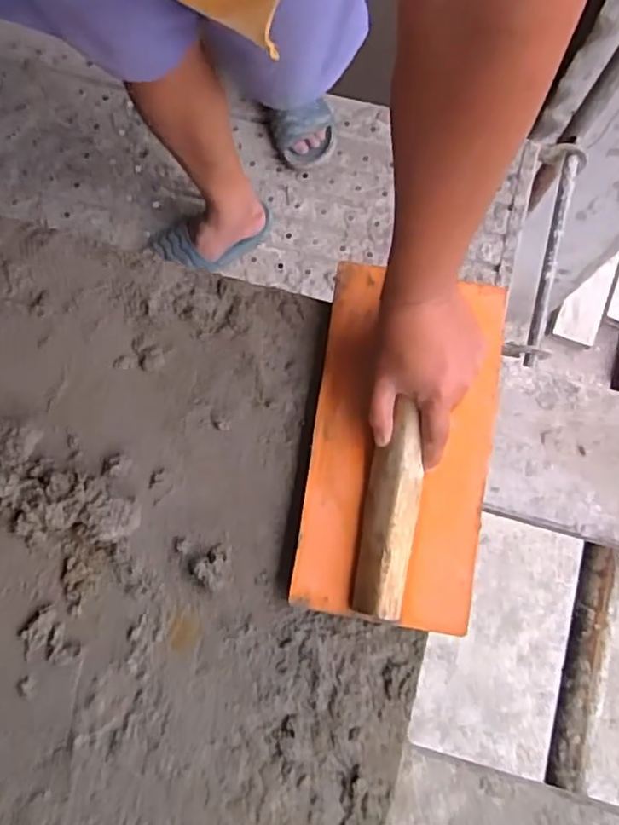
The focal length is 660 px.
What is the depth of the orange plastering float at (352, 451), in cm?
59.5
